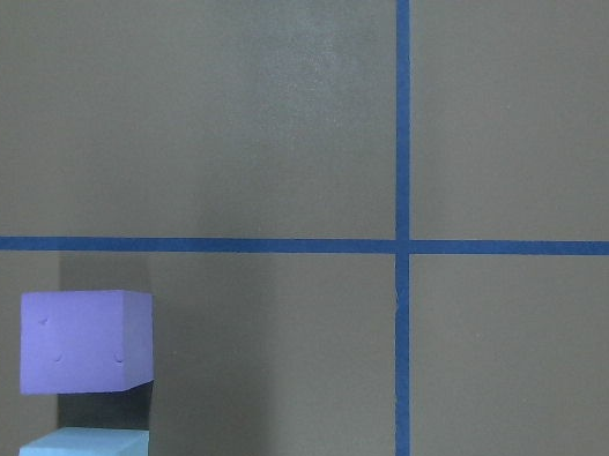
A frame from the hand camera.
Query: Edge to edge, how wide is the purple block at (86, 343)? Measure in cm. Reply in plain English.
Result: Side to side, the width of the purple block at (86, 343) is about 8.0cm.
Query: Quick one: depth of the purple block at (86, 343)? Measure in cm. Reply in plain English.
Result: The estimated depth of the purple block at (86, 343) from the camera is 31.7cm.
